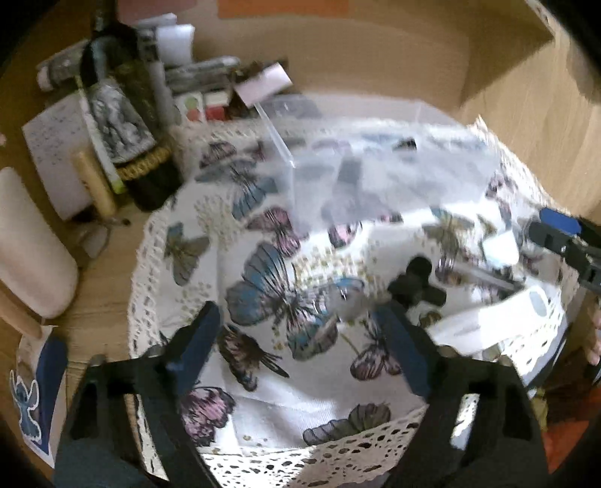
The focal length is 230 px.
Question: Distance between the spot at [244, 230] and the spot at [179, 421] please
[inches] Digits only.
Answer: 6.4

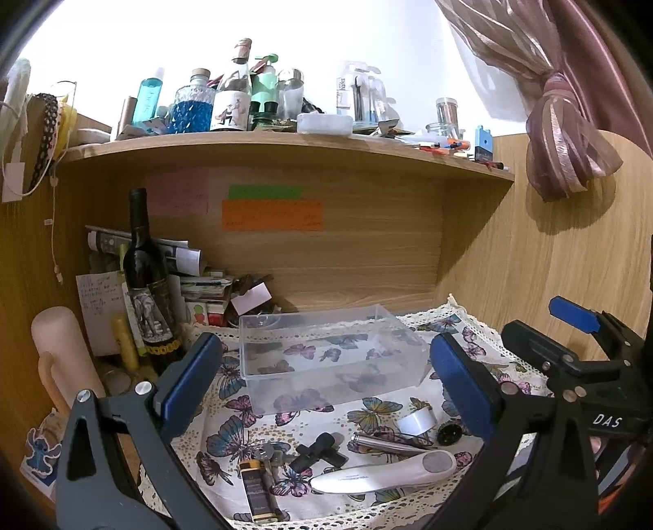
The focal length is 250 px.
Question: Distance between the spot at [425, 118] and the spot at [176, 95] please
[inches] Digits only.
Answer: 22.2

